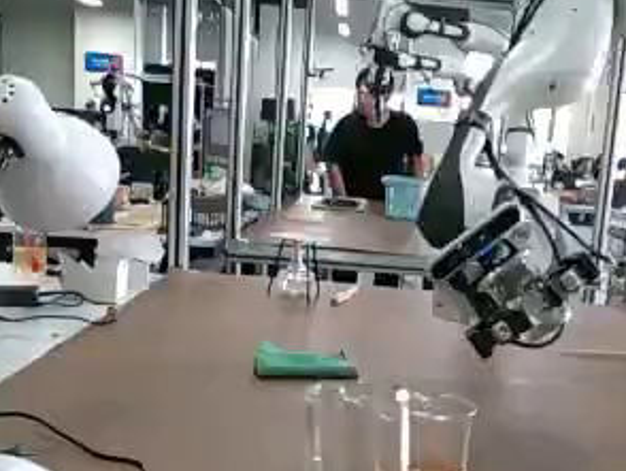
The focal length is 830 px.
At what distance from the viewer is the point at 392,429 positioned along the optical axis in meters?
0.13

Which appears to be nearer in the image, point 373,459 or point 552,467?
point 373,459

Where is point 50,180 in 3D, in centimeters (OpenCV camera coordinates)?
(-22.0, -4.4, 73.8)

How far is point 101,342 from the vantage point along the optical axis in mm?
1312

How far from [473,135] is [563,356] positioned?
1.685 ft

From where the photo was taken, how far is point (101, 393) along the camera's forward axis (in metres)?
1.05

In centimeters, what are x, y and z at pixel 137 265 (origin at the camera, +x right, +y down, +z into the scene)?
(-36.6, 6.7, 180.6)

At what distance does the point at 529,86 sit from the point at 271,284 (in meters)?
0.96

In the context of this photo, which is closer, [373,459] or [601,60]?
[373,459]

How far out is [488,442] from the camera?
93.5 centimetres

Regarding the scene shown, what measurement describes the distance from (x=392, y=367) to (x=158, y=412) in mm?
404

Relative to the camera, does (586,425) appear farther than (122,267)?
No

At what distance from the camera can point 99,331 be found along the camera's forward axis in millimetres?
1375

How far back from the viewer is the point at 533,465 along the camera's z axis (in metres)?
0.87

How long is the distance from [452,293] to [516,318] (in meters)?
0.08

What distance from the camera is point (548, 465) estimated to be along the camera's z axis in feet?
2.86

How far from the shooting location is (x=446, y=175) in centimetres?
107.4

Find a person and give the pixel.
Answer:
[369,141]
